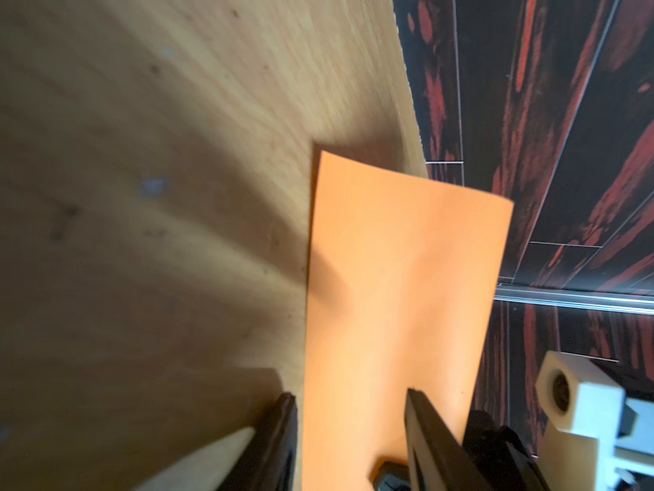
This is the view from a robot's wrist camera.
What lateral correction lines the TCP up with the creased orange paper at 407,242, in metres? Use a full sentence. Compared with the fingertips, the creased orange paper at 407,242 sits off to the side by 0.024 m to the right.
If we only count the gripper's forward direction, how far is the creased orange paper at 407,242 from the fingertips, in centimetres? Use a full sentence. Depth-wise, along the approach, the creased orange paper at 407,242 lies in front of the fingers by 3.8 cm.
